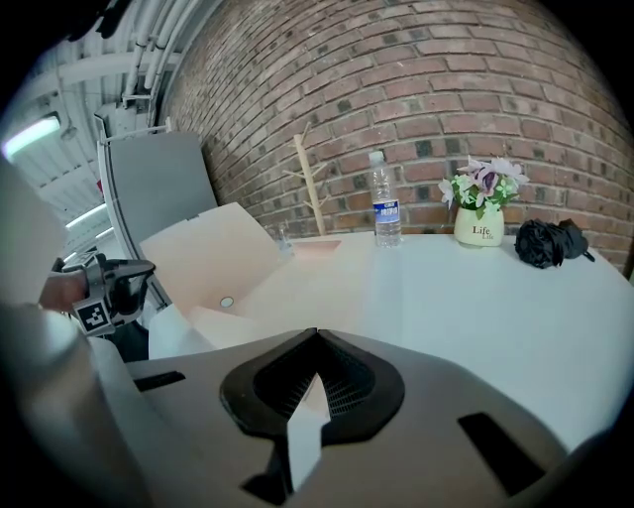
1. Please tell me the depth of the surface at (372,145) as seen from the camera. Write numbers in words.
Fourteen inches.
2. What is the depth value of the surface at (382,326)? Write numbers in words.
Seven inches.
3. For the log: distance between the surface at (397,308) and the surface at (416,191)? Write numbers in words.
Thirteen inches.
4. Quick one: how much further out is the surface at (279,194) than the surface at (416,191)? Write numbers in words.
Ten inches.
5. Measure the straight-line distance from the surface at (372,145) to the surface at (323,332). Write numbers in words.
Eighteen inches.
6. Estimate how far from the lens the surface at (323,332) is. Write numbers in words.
Four inches.
